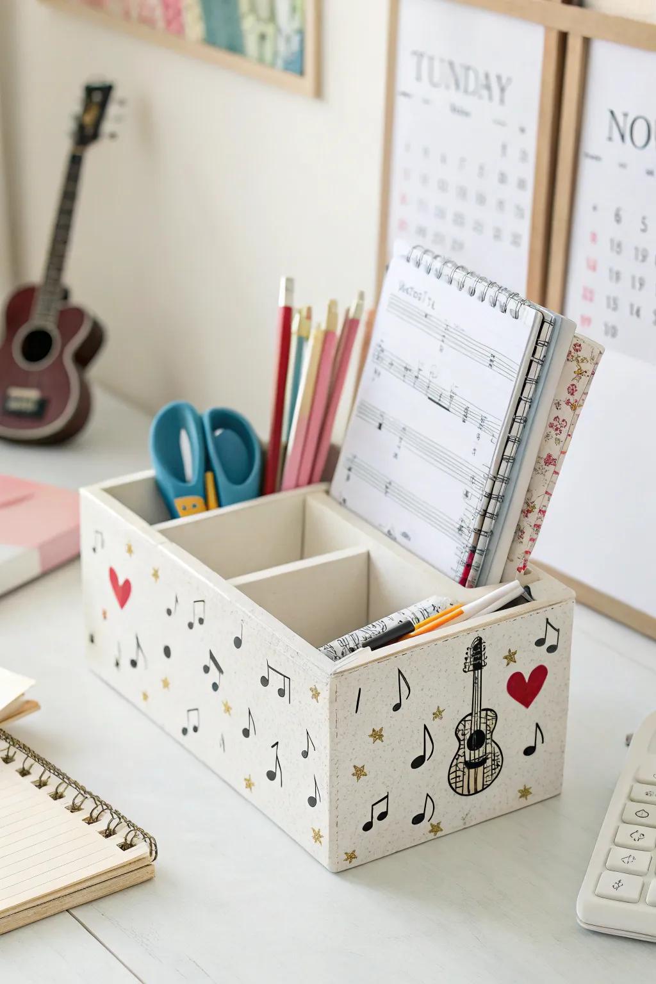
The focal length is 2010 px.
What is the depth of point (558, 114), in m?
1.06
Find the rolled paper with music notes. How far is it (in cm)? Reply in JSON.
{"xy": [384, 626], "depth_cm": 92.8}
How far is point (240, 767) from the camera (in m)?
0.95
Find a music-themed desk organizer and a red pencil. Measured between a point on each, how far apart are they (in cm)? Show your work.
Music-themed desk organizer: pixel (309, 708), depth: about 88.8 cm
Red pencil: pixel (279, 385), depth: about 104.2 cm
Offset in the image plane: about 15.2 cm
Depth offset = 104.2 - 88.8 = 15.4 cm
Straight-line distance = sqrt(offset in the image plane^2 + depth offset^2) = sqrt(15.2^2 + 15.4^2) = 21.6 cm
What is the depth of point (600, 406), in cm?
108.2
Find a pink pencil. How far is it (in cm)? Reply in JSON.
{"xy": [337, 387], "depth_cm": 103.8}
